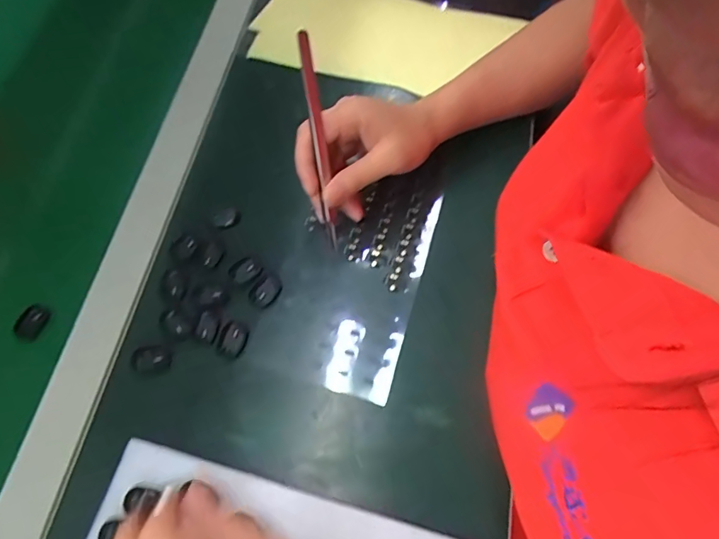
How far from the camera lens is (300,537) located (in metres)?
0.289

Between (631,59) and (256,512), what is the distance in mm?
319

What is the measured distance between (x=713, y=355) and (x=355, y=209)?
0.266 metres

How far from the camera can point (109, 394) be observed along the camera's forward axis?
344 millimetres

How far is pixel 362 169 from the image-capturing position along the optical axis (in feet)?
1.124

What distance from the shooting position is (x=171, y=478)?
309mm

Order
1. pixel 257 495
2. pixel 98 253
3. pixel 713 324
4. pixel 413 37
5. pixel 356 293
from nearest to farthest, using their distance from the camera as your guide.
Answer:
pixel 713 324, pixel 257 495, pixel 356 293, pixel 413 37, pixel 98 253

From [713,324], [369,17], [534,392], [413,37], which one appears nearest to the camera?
[713,324]

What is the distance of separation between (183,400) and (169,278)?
0.099m

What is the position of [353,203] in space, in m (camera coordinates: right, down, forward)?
(-0.005, -0.052, 0.367)

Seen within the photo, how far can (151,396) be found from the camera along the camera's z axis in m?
0.343

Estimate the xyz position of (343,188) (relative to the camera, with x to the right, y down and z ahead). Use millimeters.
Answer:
(-12, -59, 343)

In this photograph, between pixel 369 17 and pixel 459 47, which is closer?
pixel 369 17

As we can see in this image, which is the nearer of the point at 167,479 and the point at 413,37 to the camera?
the point at 167,479

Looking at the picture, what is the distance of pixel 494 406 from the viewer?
0.942 feet

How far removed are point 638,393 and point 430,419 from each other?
0.611 feet

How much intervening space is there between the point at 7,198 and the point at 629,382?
971 millimetres

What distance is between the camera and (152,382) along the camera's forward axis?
13.69 inches

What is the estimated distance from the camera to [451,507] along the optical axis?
0.300 meters

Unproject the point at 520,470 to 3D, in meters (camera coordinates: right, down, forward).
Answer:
(0.087, 0.108, 0.249)

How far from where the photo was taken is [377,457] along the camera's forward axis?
31.9 cm

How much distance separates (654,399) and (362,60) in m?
0.567

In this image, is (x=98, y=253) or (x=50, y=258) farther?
(x=98, y=253)
